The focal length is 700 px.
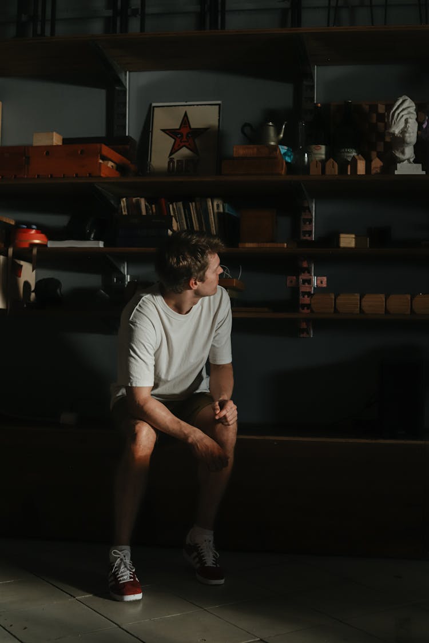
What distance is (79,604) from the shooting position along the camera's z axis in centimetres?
221

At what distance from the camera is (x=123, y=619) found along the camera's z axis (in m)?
2.09

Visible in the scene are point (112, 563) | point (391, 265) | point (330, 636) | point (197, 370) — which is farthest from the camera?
point (391, 265)

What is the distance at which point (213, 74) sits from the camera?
3.46m

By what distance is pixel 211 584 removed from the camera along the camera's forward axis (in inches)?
95.1

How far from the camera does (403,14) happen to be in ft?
10.9

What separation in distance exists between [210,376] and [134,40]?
5.13 ft

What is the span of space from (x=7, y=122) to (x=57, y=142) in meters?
0.48

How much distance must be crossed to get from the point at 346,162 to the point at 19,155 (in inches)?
59.6

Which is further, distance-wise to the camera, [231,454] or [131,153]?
[131,153]

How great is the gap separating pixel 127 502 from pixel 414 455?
1144 millimetres

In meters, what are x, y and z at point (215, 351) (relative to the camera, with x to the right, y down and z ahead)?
(0.00, 0.12, 2.82)

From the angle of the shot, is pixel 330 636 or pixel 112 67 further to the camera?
pixel 112 67

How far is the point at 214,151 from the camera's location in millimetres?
3385

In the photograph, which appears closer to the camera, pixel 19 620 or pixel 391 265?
pixel 19 620

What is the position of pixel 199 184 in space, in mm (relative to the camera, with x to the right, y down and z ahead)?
(-69, -626, 3199)

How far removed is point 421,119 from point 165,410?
184cm

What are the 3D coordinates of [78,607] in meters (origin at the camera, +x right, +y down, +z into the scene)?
(-0.42, 0.89, 2.18)

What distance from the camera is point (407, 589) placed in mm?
2383

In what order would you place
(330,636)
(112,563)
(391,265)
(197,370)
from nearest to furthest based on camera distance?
(330,636) → (112,563) → (197,370) → (391,265)

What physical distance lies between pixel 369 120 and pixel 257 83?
59 cm

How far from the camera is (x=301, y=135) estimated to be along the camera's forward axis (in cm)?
321

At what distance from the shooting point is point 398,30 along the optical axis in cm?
295
